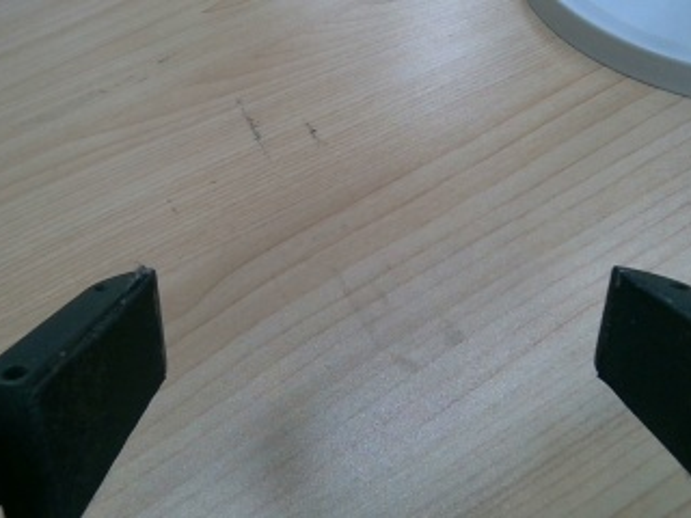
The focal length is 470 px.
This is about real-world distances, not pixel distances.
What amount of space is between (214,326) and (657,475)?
126mm

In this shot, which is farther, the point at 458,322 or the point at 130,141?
the point at 130,141

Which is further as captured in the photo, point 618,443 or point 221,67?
point 221,67

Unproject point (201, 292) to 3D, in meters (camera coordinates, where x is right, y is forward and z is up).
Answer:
(-0.049, 0.157, -0.011)

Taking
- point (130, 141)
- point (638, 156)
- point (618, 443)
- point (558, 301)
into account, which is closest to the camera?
point (618, 443)

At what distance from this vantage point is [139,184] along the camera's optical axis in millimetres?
186

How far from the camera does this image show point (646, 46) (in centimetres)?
17.2

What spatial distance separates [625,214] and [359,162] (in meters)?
0.090

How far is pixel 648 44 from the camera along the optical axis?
173 millimetres

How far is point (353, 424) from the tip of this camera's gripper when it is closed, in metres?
0.043

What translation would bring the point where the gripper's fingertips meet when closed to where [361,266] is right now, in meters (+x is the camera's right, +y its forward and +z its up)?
(-0.001, 0.041, 0.004)

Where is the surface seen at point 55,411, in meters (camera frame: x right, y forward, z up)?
(-0.039, 0.061, -0.021)

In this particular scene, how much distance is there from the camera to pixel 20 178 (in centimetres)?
19.7

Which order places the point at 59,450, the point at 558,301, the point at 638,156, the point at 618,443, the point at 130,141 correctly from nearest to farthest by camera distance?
the point at 59,450 < the point at 618,443 < the point at 558,301 < the point at 638,156 < the point at 130,141

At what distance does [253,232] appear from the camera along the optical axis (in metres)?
0.167

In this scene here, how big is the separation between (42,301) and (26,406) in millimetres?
127

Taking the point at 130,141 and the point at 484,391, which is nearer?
the point at 484,391

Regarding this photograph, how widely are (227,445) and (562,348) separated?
0.098 m

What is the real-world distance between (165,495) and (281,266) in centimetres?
7.6

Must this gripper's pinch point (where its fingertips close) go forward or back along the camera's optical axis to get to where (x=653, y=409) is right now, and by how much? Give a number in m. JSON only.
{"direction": "back", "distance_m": 0.029}

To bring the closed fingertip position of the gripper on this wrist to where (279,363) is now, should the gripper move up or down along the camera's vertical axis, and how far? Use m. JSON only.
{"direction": "down", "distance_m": 0.025}

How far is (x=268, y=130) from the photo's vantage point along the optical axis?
192 mm

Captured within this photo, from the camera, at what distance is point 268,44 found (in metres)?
0.223

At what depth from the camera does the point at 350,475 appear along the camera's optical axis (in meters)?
0.123

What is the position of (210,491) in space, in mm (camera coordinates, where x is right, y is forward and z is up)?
(-37, 125, -63)

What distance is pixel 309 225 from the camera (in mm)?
165

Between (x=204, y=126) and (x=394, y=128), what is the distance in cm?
8.2
